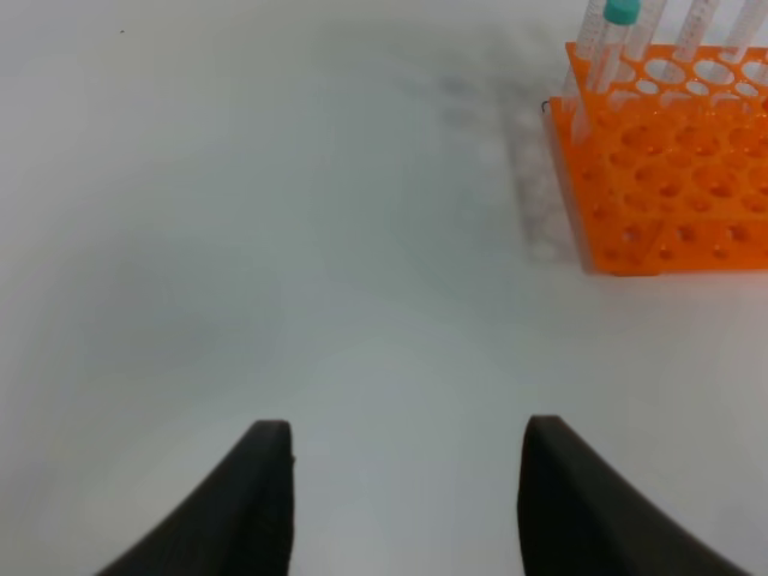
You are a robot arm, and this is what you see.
How far is the rack located at column 672, row 169 laterally from where the fingertips are (inches)? Positive means right.
5.9
Robot, how far forward along the gripper's axis is the rack located at column 672, row 169 from your fingertips (inches)?
11.2
